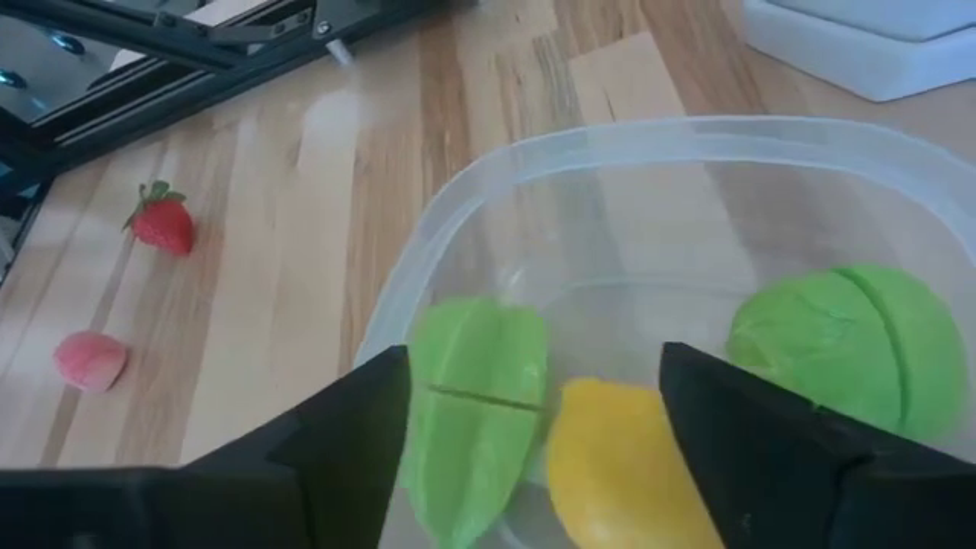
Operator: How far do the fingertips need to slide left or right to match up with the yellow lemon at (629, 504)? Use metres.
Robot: About 0.022 m to the right, I think.
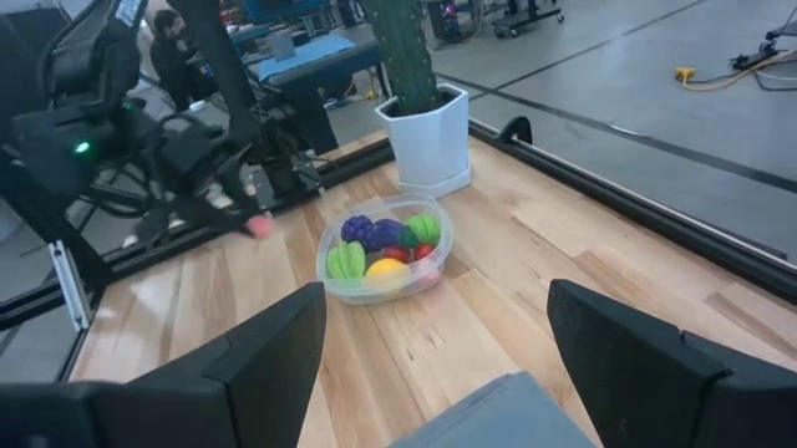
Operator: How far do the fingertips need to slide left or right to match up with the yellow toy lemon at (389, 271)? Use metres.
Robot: About 0.024 m to the left, I think.
